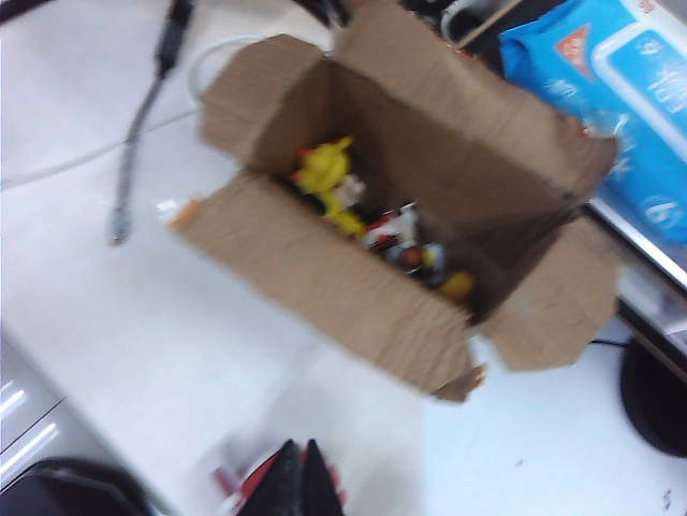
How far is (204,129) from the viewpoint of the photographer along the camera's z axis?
32.5cm

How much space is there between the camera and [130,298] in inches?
15.73

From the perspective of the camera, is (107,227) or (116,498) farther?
(116,498)

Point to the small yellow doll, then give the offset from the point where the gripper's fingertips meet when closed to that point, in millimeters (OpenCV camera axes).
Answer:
(327, 177), offset (-8, -99, 290)

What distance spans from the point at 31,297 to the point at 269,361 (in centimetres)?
19.5

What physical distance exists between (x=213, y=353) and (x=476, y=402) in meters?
0.222

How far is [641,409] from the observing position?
41.3cm

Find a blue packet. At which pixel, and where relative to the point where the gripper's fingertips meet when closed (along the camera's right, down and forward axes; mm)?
[607,97], offset (183, -145, 237)

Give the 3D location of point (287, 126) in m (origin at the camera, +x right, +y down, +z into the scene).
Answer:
(-0.044, -0.091, 0.343)

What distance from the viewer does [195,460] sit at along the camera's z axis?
366 millimetres

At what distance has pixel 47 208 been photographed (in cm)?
41.5

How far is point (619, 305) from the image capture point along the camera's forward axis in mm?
418

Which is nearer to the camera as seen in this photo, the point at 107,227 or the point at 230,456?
the point at 230,456

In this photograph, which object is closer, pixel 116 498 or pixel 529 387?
pixel 529 387

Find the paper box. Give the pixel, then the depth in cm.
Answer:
[321, 275], 29.7 cm

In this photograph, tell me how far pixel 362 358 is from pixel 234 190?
0.132 metres

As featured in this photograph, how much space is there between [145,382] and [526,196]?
0.313 meters

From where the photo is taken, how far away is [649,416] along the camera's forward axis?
41.1 centimetres

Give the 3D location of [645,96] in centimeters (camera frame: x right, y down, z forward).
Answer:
(20.2, -10.9, 33.5)

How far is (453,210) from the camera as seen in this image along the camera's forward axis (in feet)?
1.304
